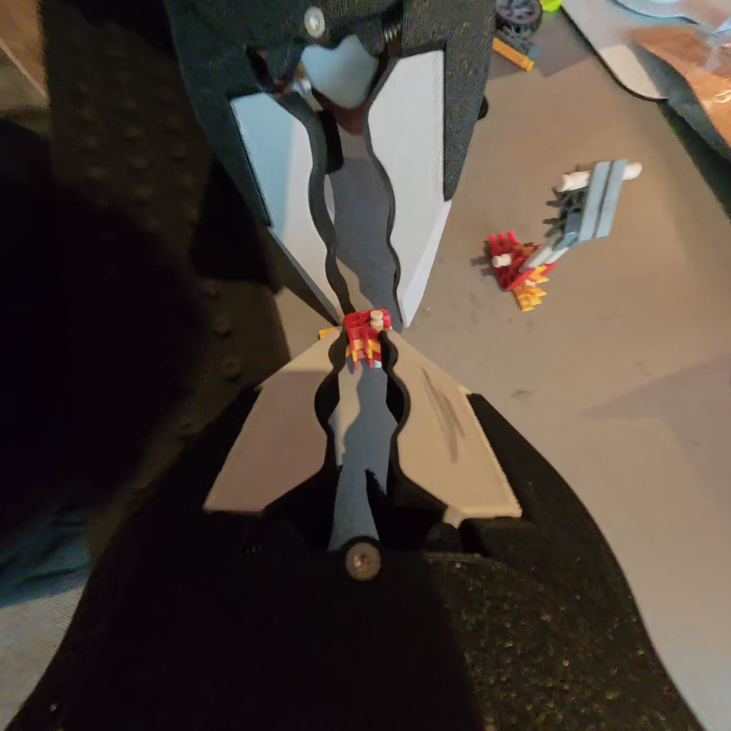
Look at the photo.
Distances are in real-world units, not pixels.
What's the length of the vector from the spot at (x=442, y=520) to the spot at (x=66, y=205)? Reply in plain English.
The Euclidean distance from the spot at (x=442, y=520) to the spot at (x=66, y=205) measures 232 mm.

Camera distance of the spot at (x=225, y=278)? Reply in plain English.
The camera sees the spot at (x=225, y=278) at a depth of 157 mm.

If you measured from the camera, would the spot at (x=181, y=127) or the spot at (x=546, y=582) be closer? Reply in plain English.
Of the spot at (x=181, y=127) and the spot at (x=546, y=582), nearest the camera position is the spot at (x=546, y=582).

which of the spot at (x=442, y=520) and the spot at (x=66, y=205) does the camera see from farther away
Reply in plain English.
Of the spot at (x=442, y=520) and the spot at (x=66, y=205), the more distant from the viewpoint is the spot at (x=66, y=205).

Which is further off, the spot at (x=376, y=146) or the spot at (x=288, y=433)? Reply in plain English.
Of the spot at (x=376, y=146) and the spot at (x=288, y=433), the more distant from the viewpoint is the spot at (x=376, y=146).

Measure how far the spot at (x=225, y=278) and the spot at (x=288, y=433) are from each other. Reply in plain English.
The distance from the spot at (x=225, y=278) to the spot at (x=288, y=433) is 111 mm.

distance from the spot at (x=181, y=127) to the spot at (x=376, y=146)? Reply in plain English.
Straight-line distance, the spot at (x=181, y=127) to the spot at (x=376, y=146): 146 mm.

